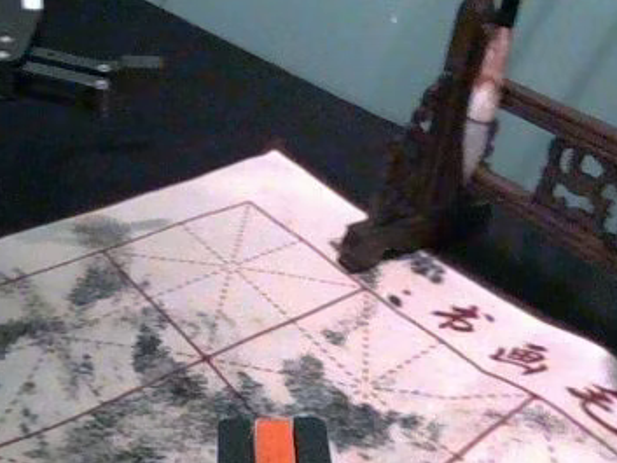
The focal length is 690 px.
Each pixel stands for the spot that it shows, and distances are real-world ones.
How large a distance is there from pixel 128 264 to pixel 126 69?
0.111 metres

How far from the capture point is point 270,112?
535 millimetres

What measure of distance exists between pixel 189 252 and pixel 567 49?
0.254 meters

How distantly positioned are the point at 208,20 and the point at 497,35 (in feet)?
1.473

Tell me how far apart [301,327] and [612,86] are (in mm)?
233

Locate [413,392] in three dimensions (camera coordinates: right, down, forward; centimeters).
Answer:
(4.4, 6.8, 30.1)

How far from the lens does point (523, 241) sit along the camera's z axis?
407 millimetres

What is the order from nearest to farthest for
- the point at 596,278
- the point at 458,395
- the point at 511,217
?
1. the point at 458,395
2. the point at 596,278
3. the point at 511,217

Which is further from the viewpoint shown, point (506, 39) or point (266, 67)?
point (266, 67)

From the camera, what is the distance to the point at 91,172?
430 mm

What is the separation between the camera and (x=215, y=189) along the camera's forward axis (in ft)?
1.400

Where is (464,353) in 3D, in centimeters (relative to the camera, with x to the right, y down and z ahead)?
(7.0, 5.6, 32.4)

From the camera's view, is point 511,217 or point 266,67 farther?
point 266,67

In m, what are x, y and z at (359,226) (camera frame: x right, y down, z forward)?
(0.026, -0.003, 0.365)

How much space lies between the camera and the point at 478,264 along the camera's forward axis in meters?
0.385

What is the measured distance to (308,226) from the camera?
402 millimetres

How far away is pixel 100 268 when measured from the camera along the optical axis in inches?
13.68

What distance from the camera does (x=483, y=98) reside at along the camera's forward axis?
31.9cm

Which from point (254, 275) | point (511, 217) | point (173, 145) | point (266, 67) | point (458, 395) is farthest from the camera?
point (266, 67)

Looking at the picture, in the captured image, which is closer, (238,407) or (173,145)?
(238,407)

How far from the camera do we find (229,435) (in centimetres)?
15.1

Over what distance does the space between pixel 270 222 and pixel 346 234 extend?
0.056 metres

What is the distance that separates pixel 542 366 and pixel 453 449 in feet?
0.221
